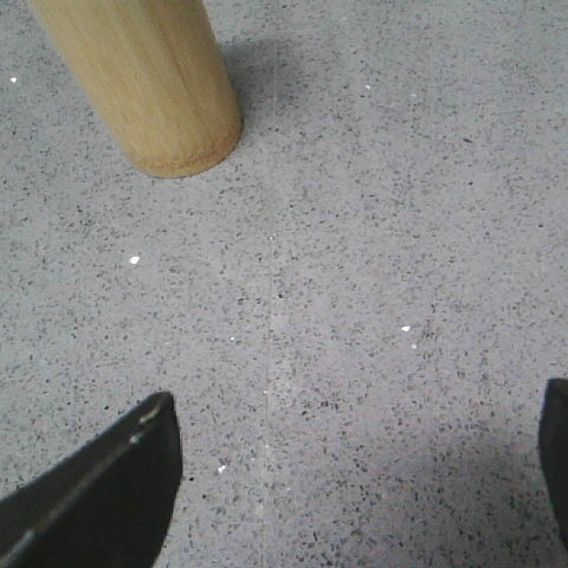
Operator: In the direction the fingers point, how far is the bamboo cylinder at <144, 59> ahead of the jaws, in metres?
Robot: Approx. 0.204 m
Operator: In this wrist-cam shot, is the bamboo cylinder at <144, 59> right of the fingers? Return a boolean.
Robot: False
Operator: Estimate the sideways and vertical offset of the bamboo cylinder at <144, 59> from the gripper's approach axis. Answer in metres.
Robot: Left by 0.107 m; up by 0.067 m
